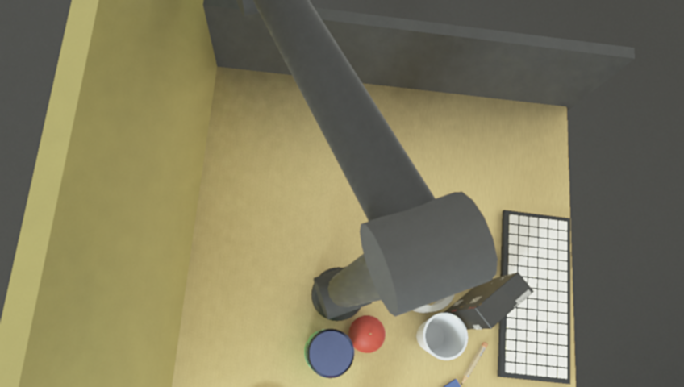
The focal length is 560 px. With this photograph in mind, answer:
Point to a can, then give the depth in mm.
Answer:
(329, 352), 857 mm

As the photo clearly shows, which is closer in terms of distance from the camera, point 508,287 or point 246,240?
point 508,287

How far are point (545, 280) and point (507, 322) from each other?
109mm

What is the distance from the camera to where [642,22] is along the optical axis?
2.065m

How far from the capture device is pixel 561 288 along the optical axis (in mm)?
1019

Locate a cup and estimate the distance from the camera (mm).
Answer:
(443, 336), 987 mm

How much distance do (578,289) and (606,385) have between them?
30.0 cm

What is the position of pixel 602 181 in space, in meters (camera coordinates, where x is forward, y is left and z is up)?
(1.888, -0.879, 0.040)

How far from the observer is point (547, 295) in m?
1.016

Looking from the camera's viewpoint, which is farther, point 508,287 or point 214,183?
point 214,183

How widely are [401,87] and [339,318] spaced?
1.521ft

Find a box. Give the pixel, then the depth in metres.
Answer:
(490,301), 0.840 metres

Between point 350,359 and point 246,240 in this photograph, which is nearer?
point 350,359

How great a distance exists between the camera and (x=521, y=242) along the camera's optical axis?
3.386 ft

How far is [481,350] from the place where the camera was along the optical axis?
0.983 meters

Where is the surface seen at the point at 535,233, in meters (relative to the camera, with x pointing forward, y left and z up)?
(1.039, -0.361, -0.074)

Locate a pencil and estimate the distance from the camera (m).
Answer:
(474,361), 0.977 m

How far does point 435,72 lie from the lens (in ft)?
3.384

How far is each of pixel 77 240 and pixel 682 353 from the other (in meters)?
1.908

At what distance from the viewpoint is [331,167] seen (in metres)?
1.045

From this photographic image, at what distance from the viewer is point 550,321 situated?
100.1 centimetres
